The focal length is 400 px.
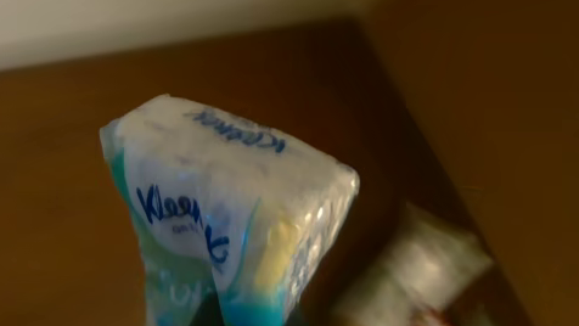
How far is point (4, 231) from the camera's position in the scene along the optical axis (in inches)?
8.47

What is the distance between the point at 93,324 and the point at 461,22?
0.48 metres

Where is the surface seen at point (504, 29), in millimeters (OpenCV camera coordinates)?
(228, -142, 449)

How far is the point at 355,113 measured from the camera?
459 mm

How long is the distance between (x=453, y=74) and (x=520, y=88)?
0.239 feet

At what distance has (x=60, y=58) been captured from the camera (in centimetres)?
27.6

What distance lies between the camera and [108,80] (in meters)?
0.29

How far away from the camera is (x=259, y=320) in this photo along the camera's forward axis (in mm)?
73

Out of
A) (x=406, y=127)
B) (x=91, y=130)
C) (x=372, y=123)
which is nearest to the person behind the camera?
(x=91, y=130)

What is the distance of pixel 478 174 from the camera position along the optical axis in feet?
1.66

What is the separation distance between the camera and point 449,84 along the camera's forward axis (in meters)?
0.50

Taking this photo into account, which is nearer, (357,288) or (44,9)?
(44,9)

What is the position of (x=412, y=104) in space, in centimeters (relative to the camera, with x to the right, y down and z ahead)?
(15.9, -7.7, 53.6)

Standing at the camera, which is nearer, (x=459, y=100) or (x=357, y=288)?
(x=357, y=288)

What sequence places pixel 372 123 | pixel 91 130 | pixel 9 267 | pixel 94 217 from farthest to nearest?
pixel 372 123 → pixel 91 130 → pixel 94 217 → pixel 9 267

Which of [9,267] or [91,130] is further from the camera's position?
[91,130]

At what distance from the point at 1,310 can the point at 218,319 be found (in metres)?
0.20

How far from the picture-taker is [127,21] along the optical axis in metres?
0.28

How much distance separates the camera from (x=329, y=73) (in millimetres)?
460

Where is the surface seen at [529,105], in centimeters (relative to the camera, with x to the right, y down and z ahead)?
(25.5, -6.2, 45.1)

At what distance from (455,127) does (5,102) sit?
18.62 inches

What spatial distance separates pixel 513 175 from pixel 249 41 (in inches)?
13.25

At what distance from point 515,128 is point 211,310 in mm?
474
